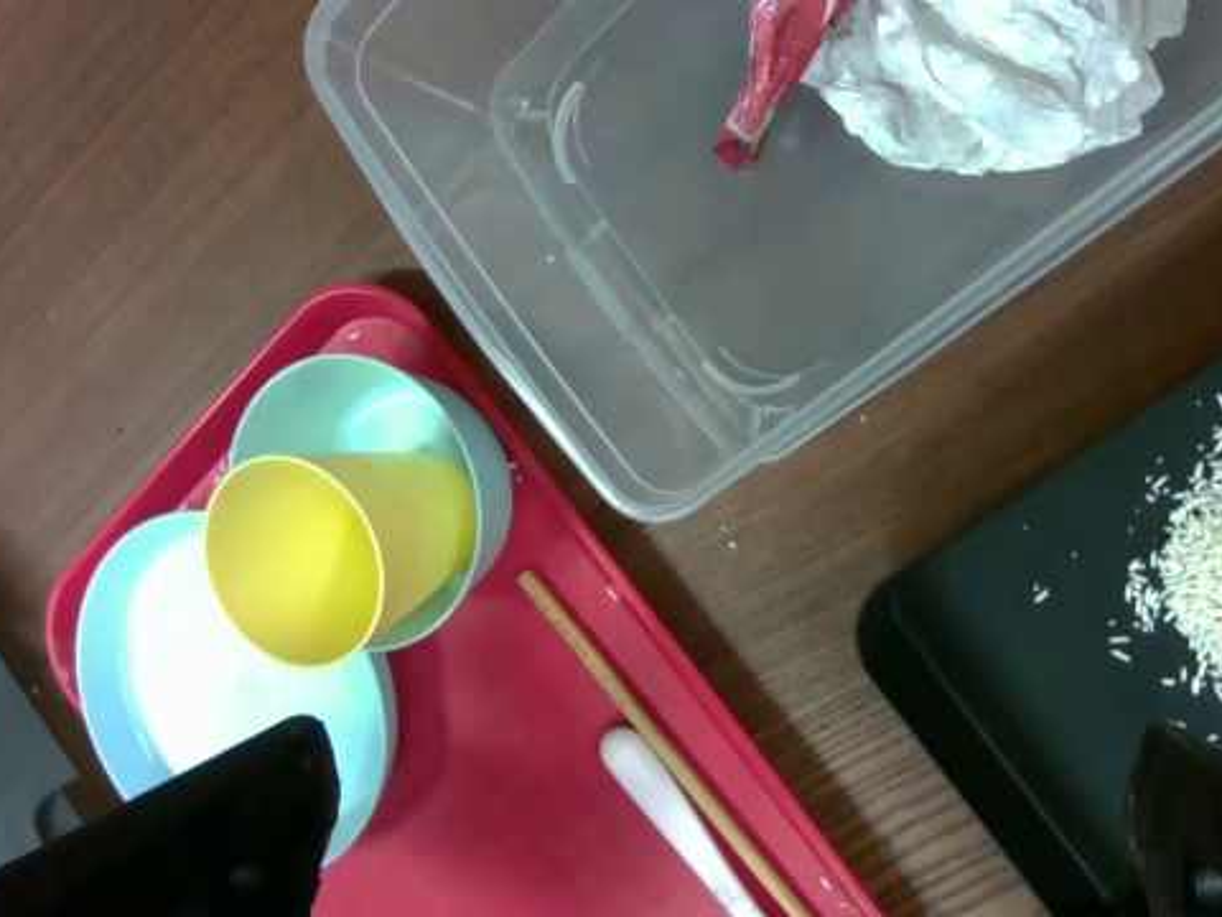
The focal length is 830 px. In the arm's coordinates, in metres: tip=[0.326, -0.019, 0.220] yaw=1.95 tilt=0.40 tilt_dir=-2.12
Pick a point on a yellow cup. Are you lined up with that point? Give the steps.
Yellow cup: at (339, 531)
Where the gripper would land: (880, 481)
Gap right in the picture ≈ -0.195 m
Gap up in the picture ≈ -0.017 m
Picture right, in the arm's axes = (cos(yaw), sin(yaw)) = (cos(1.95), sin(1.95)) = (-0.370, 0.929)
Picture up, in the arm's axes = (-sin(yaw), cos(yaw)) = (-0.929, -0.370)
Move = gap right * picture right + gap up * picture up = -0.195 * (-0.370, 0.929) + (-0.017) * (-0.929, -0.370) = (0.088, -0.175) m
New position = tip + move = (0.326, -0.019) + (0.088, -0.175) = (0.414, -0.194) m
Distance to move = sqrt(0.088^2 + (-0.175)^2) = 0.196 m
Lined up (within 0.02 m)? 0.196 >= 0.02, so no
